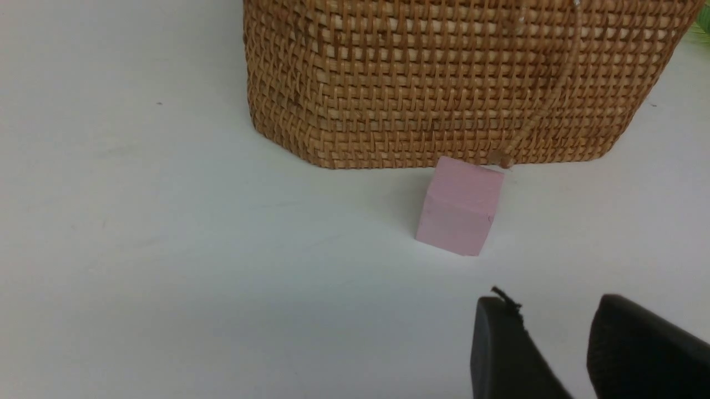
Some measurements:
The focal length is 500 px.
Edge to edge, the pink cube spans 0.034 m.
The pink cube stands 0.036 m high.
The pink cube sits 0.247 m from the camera.
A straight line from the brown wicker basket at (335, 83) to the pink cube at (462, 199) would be 0.088 m long.
